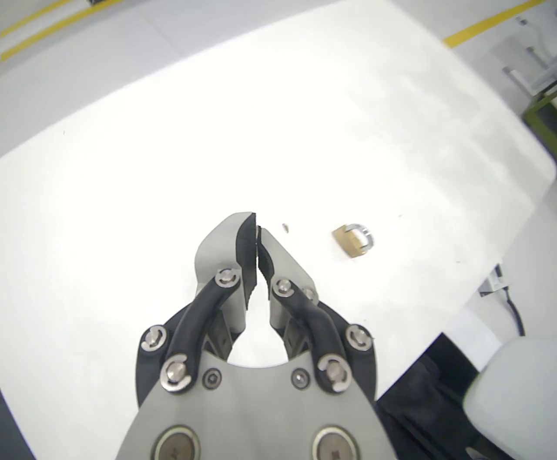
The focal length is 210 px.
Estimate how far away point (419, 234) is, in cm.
30.8
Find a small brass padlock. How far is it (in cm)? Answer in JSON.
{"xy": [352, 240], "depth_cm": 26.2}
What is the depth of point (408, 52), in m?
0.40
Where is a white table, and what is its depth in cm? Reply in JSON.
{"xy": [182, 131], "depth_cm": 31.3}
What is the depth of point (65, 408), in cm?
21.2
